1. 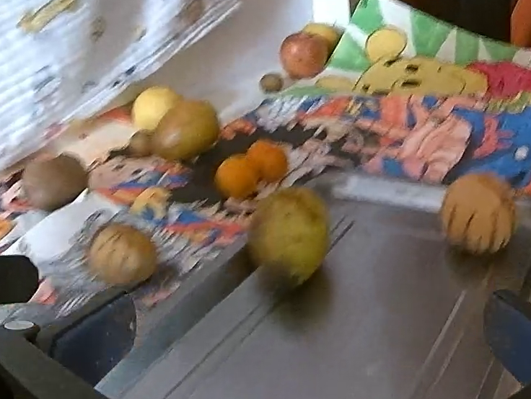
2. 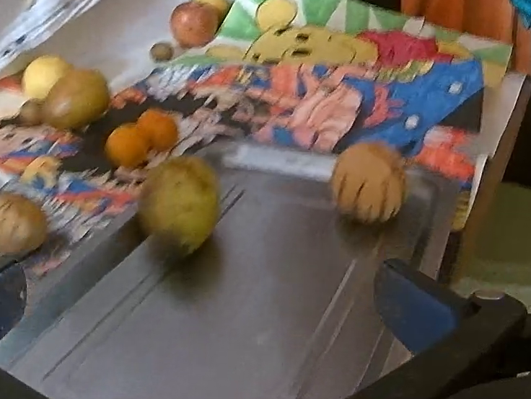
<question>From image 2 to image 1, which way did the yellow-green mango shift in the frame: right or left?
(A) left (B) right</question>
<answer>B</answer>
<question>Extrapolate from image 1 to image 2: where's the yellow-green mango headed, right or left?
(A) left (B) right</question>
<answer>A</answer>
